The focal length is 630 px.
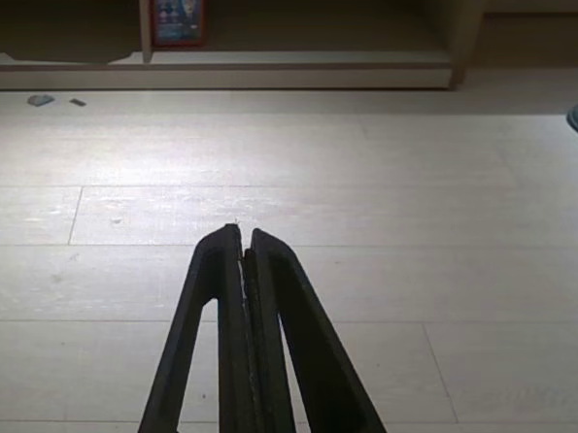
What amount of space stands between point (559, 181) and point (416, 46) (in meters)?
0.567

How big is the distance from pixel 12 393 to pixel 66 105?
2.979 feet

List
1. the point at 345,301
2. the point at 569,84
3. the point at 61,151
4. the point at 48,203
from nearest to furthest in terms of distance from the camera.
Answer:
the point at 345,301
the point at 48,203
the point at 61,151
the point at 569,84

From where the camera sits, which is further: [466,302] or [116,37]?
[116,37]

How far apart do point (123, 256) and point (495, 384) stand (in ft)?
2.135

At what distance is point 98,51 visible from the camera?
1.670 metres

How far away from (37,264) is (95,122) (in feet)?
1.724

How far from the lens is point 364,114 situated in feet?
5.406

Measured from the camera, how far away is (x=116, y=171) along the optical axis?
1350mm

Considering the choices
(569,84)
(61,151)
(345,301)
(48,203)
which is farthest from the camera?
(569,84)

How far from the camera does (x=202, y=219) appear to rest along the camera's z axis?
4.038 feet

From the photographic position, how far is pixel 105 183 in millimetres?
1312

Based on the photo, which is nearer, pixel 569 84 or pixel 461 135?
pixel 461 135

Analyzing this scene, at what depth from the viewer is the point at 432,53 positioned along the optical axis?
177.8 cm

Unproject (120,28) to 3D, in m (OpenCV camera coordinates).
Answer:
(-0.483, -0.535, 1.796)

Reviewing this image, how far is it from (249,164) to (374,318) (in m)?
0.503

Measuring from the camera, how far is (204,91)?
168.5 cm

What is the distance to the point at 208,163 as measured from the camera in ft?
4.618

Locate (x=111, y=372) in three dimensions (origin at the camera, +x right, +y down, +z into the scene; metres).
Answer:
(-0.271, 0.236, 0.918)

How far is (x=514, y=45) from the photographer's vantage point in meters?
2.050

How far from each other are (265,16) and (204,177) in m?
0.757

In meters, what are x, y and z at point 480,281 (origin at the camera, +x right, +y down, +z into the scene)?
(0.328, 0.116, 1.170)

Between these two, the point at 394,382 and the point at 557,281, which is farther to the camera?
the point at 557,281
